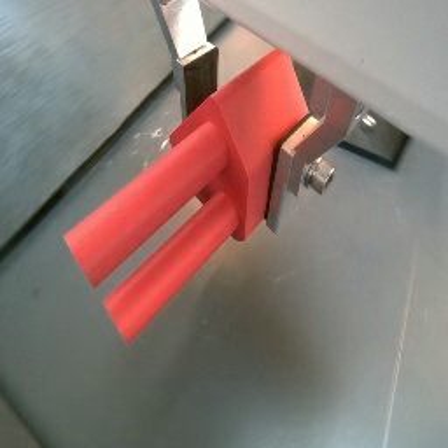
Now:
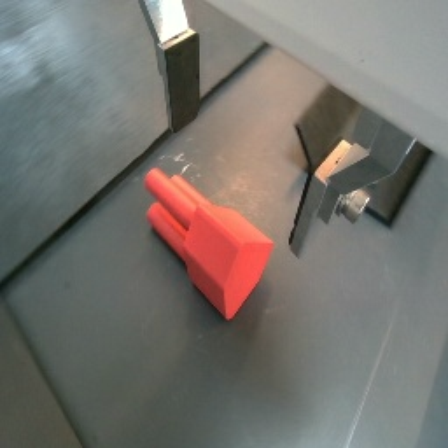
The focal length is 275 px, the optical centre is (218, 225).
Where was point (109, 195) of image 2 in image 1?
[79, 184]
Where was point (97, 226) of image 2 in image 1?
[67, 220]
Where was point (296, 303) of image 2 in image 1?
[309, 264]
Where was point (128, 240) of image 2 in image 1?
hidden
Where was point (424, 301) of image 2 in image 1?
[443, 238]
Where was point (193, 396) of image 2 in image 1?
[205, 392]
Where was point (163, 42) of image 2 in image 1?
moved
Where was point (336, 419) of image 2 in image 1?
[373, 382]
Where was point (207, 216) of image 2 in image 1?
moved
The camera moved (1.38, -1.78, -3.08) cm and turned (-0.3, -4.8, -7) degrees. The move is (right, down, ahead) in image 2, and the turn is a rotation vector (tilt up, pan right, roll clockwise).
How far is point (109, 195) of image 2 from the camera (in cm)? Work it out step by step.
Same point in image 1: (79, 184)
Lens distortion: small, but non-square pixels can throw off triangulation
Depth ≈ 27.1 cm
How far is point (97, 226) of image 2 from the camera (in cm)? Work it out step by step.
Same point in image 1: (67, 220)
Lens distortion: small
Without the rotation = (67, 220) rotated by (0.3, 4.8, 7) degrees = (97, 203)
Disparity in y = 203 - 226 = -23 px
Pixels from centre = 203 - 225 = -22 px
Depth = (focal length · move down - pixels from centre · move ahead) / disparity = (275 · (-1.78) - (-22) · (-3.08)) / (-23) = (-489.5 - 67.76) / (-23) = -557.26 / (-23) = 24.2 cm
